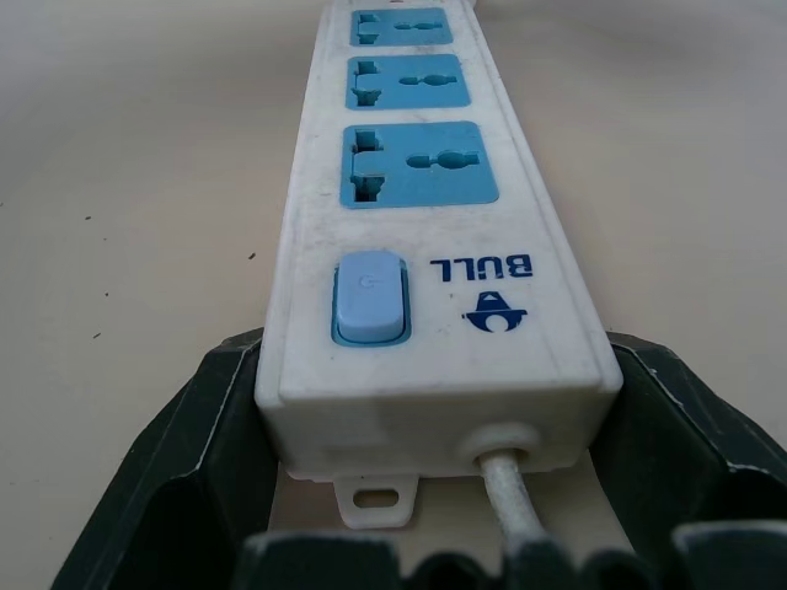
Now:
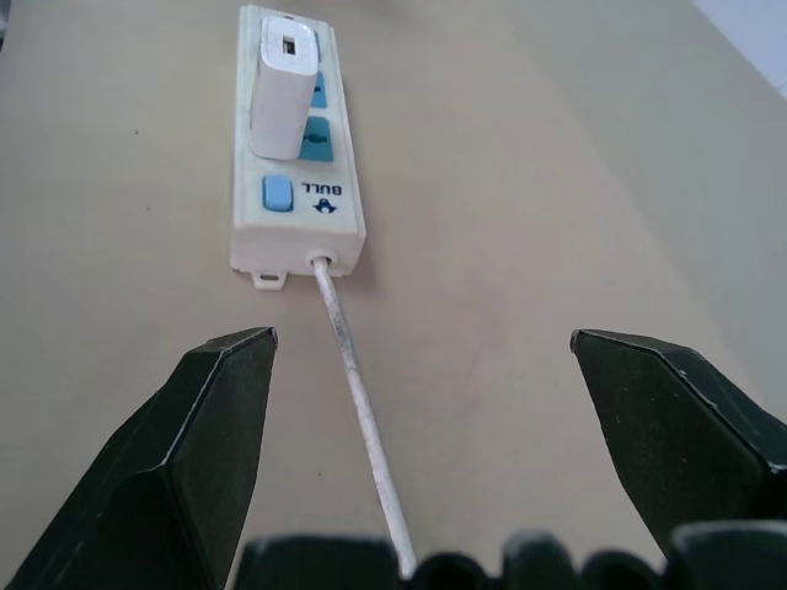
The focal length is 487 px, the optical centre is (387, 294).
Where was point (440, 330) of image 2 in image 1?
hidden
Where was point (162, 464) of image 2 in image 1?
on the gripper
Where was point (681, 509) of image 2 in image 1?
on the gripper
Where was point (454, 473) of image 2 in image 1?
out of view
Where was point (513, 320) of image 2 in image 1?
out of view
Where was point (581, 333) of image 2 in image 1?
on the gripper
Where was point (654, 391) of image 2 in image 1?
on the gripper
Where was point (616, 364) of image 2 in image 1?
on the gripper
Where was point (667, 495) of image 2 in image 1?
on the gripper
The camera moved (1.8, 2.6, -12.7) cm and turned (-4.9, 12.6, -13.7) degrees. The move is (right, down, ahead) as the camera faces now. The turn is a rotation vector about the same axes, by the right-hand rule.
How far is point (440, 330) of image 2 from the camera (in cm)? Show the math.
Same point in image 1: hidden, so can't triangulate
Depth by eye ≈ 25.7 cm
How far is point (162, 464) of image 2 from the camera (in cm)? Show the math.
Same point in image 1: it moves with the camera, so can't triangulate
Depth by eye ≈ 5.8 cm
